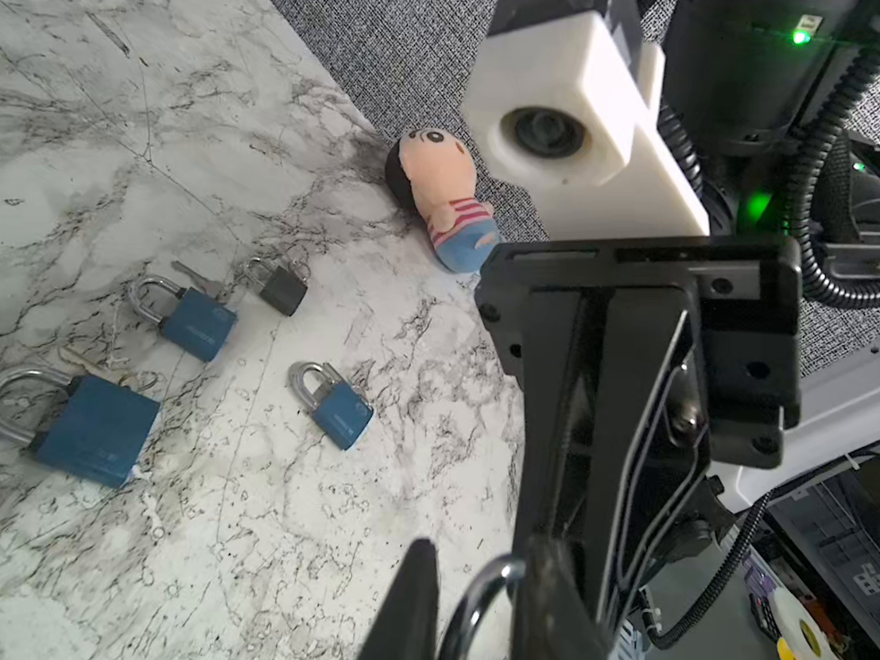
> How far to the side of the end effector does the medium blue padlock @ (198, 327) lie? (in centimetres) Answer in a sentence.
I'd say 17.2 cm to the left.
> Sideways, where's the small blue padlock @ (92, 443) compared to the fingertips? (in centimetres) Reply in plain English.
18.3 cm to the left to line up with the small blue padlock @ (92, 443).
> Is the small grey padlock @ (283, 287) positioned less than 17 cm from the arm's fingertips?
nope
> What advance is still needed to bring the fingertips level with the small blue padlock @ (92, 443)? (in centimetres) Tell me briefly.
Around 13.3 cm to go.
> How far does the TCP still need to travel forward to reach the level of the medium blue padlock @ (198, 327)? (in centimetres) Tell me briefly.
The medium blue padlock @ (198, 327): 22.2 cm.
